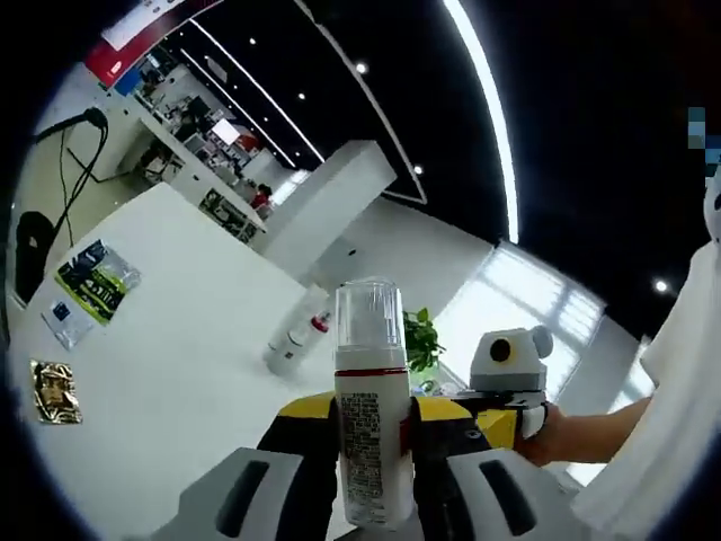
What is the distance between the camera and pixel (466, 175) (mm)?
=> 2557 mm
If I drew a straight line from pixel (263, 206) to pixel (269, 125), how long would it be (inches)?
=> 114.9 in
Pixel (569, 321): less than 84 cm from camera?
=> no
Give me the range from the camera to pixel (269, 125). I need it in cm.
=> 478.5 cm
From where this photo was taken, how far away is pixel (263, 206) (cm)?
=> 394.1 cm
